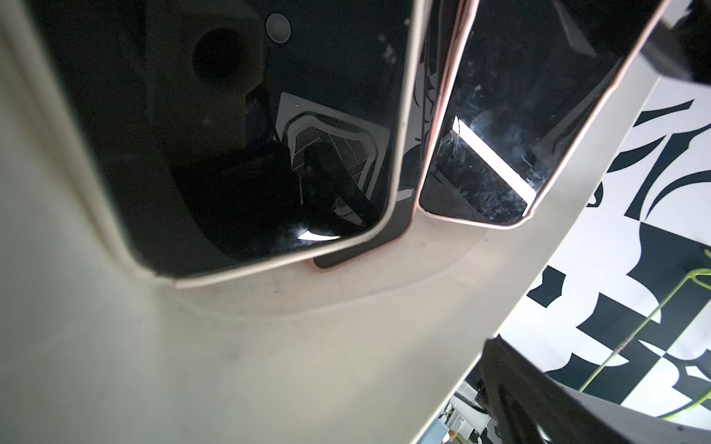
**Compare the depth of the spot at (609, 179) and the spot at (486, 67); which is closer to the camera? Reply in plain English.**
It looks like the spot at (486, 67) is nearer.

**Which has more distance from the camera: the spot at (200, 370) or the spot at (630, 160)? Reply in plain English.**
That's the spot at (630, 160).

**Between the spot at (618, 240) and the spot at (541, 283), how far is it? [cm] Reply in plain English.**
Just about 18.0cm.

